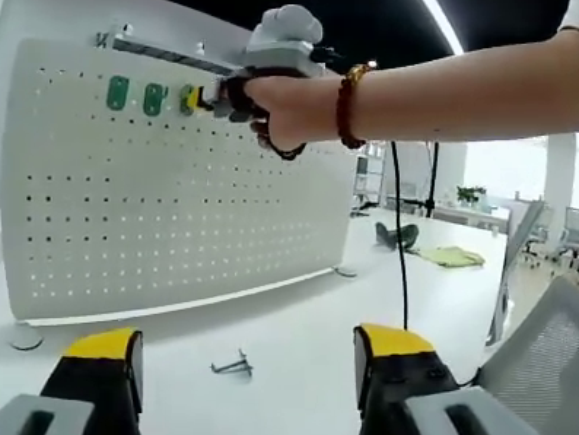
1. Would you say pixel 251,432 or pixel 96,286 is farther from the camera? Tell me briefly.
Pixel 96,286 is more distant.
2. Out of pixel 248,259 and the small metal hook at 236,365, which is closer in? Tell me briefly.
The small metal hook at 236,365, I think.
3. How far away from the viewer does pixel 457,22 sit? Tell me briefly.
It's 286.5 centimeters away.
